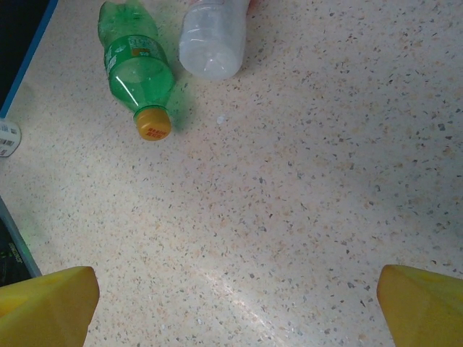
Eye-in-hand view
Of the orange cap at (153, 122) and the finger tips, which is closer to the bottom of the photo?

The finger tips are closer to the bottom edge than the orange cap at (153, 122).

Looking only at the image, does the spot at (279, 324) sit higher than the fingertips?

No.

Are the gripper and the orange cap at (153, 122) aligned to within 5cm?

no

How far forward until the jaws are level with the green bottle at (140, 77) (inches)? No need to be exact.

Roughly 8in.

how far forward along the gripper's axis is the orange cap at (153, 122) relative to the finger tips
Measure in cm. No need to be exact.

Around 17cm to go.

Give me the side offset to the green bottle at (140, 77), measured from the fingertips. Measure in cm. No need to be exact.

About 8cm left.

